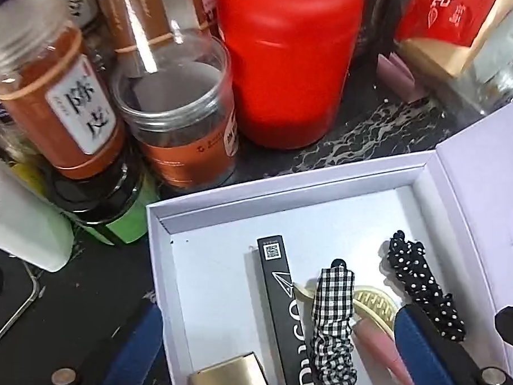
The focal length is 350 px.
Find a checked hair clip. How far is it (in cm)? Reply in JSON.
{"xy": [333, 332], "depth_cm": 21.3}
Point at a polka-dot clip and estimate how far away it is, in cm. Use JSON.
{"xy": [425, 288], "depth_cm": 24.0}
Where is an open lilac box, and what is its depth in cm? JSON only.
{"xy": [165, 269], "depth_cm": 23.1}
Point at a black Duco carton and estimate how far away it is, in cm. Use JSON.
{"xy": [286, 313], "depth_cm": 22.7}
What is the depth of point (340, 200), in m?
0.287
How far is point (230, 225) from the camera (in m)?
0.276
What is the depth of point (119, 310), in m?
0.252
